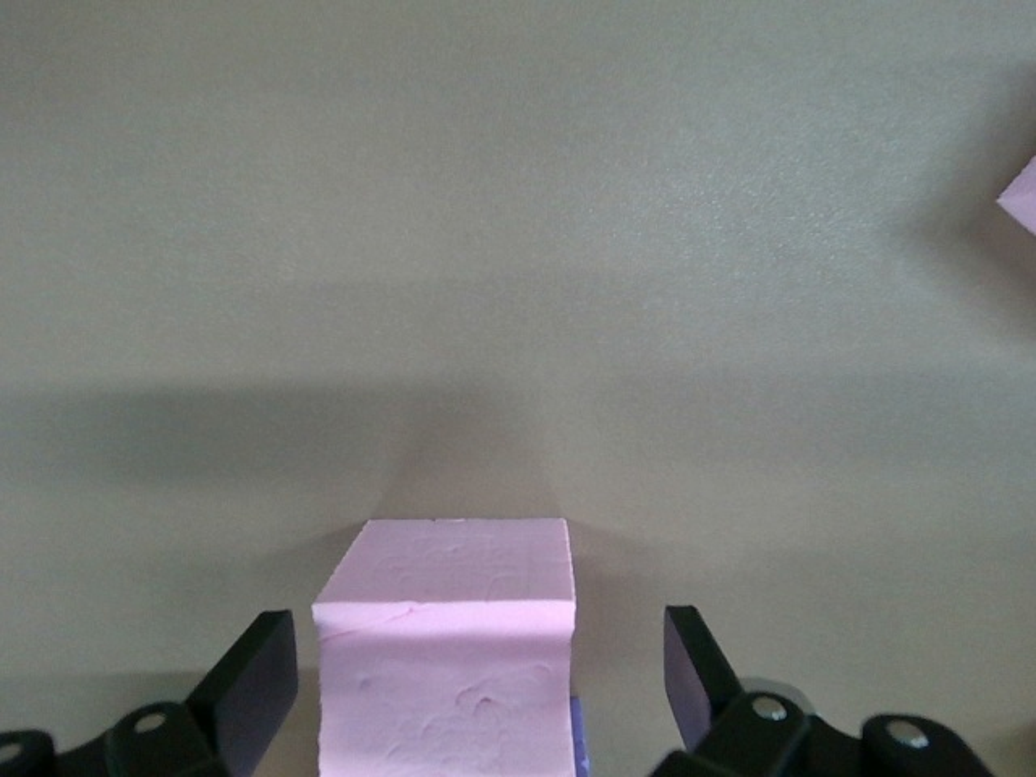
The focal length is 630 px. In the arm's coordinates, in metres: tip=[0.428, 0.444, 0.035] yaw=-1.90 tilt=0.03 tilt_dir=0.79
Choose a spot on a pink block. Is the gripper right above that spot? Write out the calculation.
Pink block: at (444, 619)
Spot straight below the gripper: (480, 619)
Gap right in the picture ≈ -0.006 m
Gap up in the picture ≈ 0.012 m
Picture right, in the arm's axes = (cos(yaw), sin(yaw)) = (cos(-1.90), sin(-1.90)) = (-0.323, -0.946)
Picture up, in the arm's axes = (-sin(yaw), cos(yaw)) = (0.946, -0.323)
Move = gap right × picture right + gap up × picture up = -0.006 × (-0.323, -0.946) + 0.012 × (0.946, -0.323) = (0.013, 0.002) m
Goal = tip + move = (0.428, 0.444) + (0.013, 0.002) = (0.441, 0.446) m
Distance to move = √(0.013² + 0.002²) = 0.013 m
Lined up (within 0.02 m)? 0.013 < 0.02, so yes
